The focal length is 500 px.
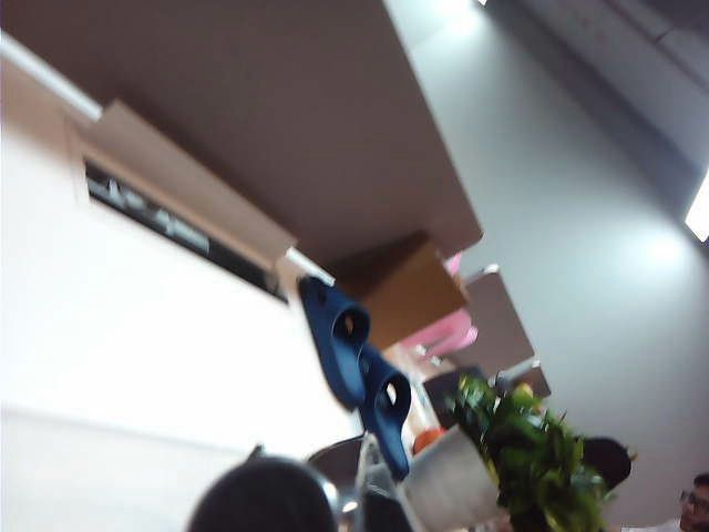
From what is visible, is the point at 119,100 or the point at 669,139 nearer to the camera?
the point at 119,100

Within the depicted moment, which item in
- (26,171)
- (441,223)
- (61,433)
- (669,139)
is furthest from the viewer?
(669,139)

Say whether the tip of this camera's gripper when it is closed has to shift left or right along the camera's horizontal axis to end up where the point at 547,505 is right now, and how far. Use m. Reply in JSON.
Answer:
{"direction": "right", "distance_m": 0.266}

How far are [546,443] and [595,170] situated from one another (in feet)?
11.088

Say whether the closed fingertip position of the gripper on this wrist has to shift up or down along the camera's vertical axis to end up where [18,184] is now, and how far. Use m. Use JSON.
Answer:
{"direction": "up", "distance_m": 0.103}

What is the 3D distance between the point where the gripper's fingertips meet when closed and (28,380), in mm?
291

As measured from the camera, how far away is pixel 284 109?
0.609m

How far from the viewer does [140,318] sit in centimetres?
44.7

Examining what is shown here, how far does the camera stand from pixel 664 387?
3.302 metres

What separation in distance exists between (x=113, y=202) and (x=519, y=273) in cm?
339.5

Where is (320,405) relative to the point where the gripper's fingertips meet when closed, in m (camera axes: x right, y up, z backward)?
(-0.053, -0.160, -0.626)

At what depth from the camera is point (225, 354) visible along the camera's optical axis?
1.811 feet

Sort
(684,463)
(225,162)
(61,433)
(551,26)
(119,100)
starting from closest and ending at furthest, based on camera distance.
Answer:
1. (61,433)
2. (119,100)
3. (225,162)
4. (684,463)
5. (551,26)

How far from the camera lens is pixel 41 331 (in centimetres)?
33.9

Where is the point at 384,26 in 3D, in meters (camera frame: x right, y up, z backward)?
(0.024, 0.269, -0.563)

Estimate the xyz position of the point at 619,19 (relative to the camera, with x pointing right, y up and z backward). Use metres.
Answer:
(1.732, 1.678, -3.414)

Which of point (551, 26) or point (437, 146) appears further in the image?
point (551, 26)

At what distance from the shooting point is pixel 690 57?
122.72 inches

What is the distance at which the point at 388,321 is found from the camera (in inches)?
40.81

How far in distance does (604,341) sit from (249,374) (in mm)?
3367

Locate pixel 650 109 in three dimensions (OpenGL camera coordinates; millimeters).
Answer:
(2035, 1122, -3585)

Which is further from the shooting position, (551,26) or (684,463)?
(551,26)

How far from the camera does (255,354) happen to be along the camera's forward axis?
24.40 inches

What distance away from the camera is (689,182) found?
352.6 cm

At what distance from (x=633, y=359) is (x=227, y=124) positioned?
347.8 centimetres

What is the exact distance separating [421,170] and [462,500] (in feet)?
1.697

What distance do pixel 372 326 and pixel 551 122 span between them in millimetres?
3302
